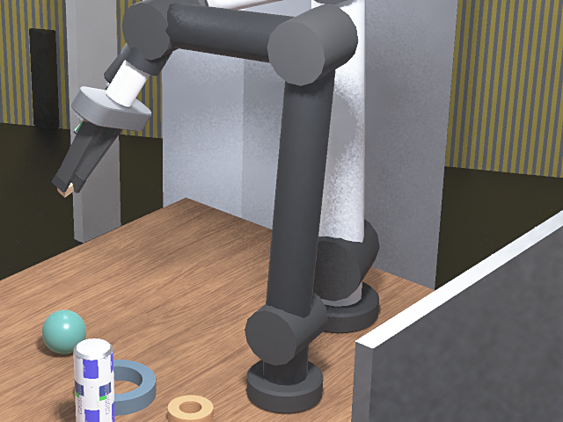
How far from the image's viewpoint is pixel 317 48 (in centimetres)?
180.7

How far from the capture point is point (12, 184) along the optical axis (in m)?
4.86

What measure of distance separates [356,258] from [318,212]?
0.904 ft

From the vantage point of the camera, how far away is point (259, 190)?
3.18 meters

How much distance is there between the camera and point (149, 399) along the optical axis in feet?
6.75

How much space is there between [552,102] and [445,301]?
363.0 centimetres

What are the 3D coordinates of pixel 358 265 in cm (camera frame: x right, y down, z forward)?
(11.8, 8.3, 221.0)

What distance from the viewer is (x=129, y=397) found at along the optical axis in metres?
2.03

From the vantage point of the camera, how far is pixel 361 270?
2223 millimetres

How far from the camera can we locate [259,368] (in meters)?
2.09

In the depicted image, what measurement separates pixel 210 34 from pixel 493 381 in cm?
67.3

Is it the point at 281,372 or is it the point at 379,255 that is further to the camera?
the point at 379,255

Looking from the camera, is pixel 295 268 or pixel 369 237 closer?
pixel 295 268

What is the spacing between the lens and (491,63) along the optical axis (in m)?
4.92

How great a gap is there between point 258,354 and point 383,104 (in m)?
1.54

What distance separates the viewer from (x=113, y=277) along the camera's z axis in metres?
2.42

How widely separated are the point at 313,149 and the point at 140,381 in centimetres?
46.1

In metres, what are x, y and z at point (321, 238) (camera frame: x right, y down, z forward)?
(0.062, 0.043, 2.224)

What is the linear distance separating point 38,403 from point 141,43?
536 millimetres

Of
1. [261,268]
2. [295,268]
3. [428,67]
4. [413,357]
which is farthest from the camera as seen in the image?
[428,67]

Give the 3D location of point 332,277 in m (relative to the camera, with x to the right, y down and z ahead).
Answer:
(0.080, 0.103, 2.233)

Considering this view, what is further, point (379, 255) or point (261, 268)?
point (379, 255)

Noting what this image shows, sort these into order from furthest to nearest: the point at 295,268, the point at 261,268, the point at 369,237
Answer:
the point at 261,268, the point at 369,237, the point at 295,268
